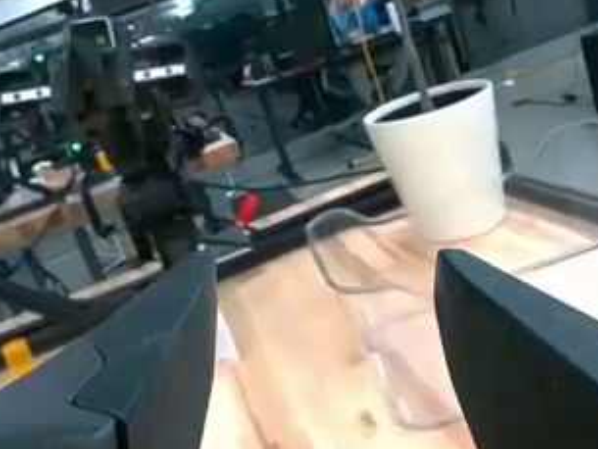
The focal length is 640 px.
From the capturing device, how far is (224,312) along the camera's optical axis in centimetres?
68.1

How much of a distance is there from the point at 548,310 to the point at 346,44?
4.307m

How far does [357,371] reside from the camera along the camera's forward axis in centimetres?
49.4

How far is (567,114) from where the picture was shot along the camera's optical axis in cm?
377.8

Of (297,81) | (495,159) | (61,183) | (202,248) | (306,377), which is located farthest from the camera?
(297,81)

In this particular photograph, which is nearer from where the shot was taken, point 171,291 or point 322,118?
point 171,291

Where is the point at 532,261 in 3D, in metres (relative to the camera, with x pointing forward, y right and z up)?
(0.559, 0.200, -0.031)

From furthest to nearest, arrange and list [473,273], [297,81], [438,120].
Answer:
[297,81] > [438,120] > [473,273]

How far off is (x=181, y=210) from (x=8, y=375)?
10.44 inches

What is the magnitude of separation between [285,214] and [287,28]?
3573 mm

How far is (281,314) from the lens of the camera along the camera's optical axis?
0.631m

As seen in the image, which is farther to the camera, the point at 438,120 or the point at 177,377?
the point at 438,120

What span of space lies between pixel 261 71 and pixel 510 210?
12.270 feet

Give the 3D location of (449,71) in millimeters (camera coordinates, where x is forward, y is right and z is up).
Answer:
(4930, 1168, 1191)

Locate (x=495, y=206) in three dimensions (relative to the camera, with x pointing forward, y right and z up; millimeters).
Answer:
(651, 197, 19)

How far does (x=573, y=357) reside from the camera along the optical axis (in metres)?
0.071

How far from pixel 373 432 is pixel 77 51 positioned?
1.365 ft

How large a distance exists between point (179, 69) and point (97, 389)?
0.554 meters

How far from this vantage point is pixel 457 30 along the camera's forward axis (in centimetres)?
485.7

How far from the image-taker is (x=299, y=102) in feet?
14.700

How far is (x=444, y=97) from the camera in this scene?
2.191ft

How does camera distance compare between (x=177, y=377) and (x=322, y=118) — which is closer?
(x=177, y=377)

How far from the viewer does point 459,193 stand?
0.632 meters
